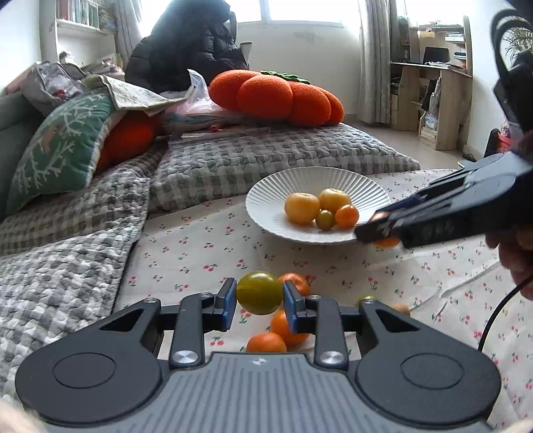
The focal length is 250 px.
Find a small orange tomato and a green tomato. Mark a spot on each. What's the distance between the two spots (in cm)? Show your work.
Small orange tomato: at (346, 215), depth: about 31.1 cm
Green tomato: at (324, 220), depth: about 32.5 cm
Offset in the image plane: about 2.7 cm
Depth offset = 32.5 - 31.1 = 1.4 cm
Straight-line distance = sqrt(offset in the image plane^2 + depth offset^2) = sqrt(2.7^2 + 1.4^2) = 3.0 cm
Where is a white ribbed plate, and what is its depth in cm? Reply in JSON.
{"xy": [267, 196], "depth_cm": 38.7}
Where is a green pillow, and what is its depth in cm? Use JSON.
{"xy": [60, 158], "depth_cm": 36.3}
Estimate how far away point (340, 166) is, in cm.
47.0
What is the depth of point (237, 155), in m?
0.46
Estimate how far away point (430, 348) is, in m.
0.06
